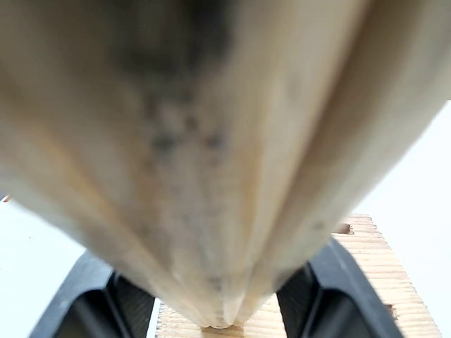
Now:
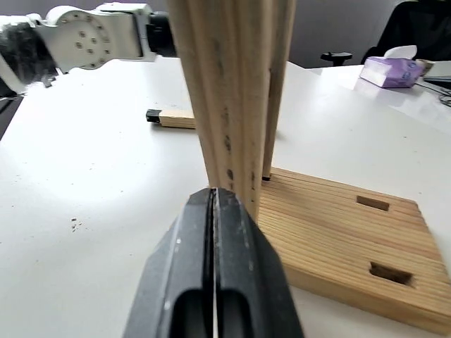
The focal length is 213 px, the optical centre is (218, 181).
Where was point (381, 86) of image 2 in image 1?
out of view
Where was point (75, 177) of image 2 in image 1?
hidden
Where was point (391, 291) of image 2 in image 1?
out of view
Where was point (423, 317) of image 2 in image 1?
out of view
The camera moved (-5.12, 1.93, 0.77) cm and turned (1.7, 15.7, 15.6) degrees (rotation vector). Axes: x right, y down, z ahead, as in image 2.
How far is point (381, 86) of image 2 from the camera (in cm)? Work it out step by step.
In image 1: out of view, so can't triangulate
Estimated depth ≈ 60.9 cm
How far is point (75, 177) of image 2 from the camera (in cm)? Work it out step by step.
In image 1: hidden, so can't triangulate
Estimated depth ≈ 28.5 cm
